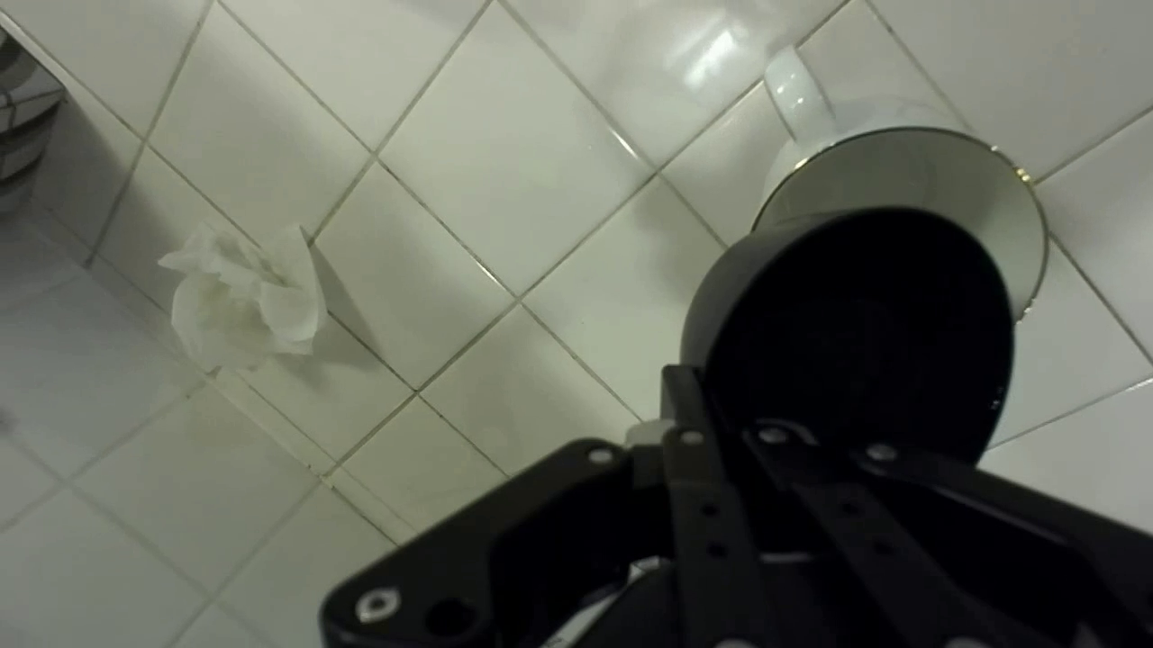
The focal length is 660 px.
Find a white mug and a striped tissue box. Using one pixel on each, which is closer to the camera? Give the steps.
White mug: pixel (875, 154), depth: about 20.6 cm
Striped tissue box: pixel (30, 86), depth: about 38.0 cm
Comparison: 20.6 < 38.0
Closer: white mug
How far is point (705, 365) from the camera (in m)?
0.16
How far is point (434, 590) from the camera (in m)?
0.09
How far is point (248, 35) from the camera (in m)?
0.35
